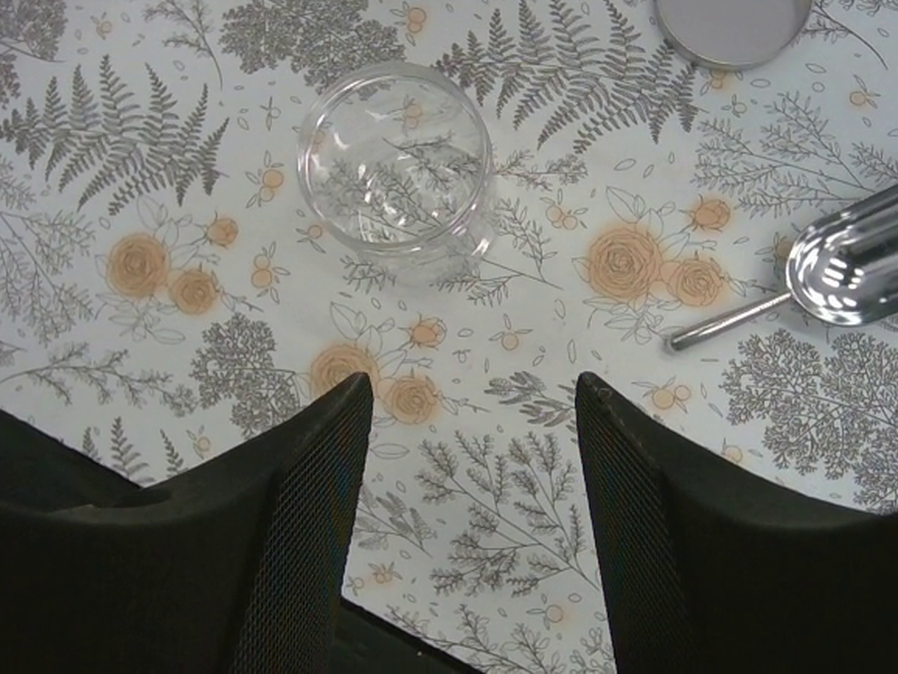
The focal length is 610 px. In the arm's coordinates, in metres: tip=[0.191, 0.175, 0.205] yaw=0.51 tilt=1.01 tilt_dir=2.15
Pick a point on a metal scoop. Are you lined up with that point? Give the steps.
Metal scoop: at (872, 261)
Spot straight below the gripper: (512, 388)
Gap right in the picture ≈ 0.182 m
Gap up in the picture ≈ 0.063 m
Picture right, in the arm's axes = (cos(yaw), sin(yaw)) = (cos(0.51), sin(0.51)) = (0.873, 0.488)
Picture up, in the arm's axes = (-sin(yaw), cos(yaw)) = (-0.488, 0.873)
Move = gap right × picture right + gap up × picture up = 0.182 × (0.873, 0.488) + 0.063 × (-0.488, 0.873) = (0.128, 0.144) m
New position = tip + move = (0.191, 0.175) + (0.128, 0.144) = (0.319, 0.319) m
Length of the move = √(0.128² + 0.144²) = 0.193 m
Lined up (within 0.02 m)? 0.193 ≥ 0.02, so no
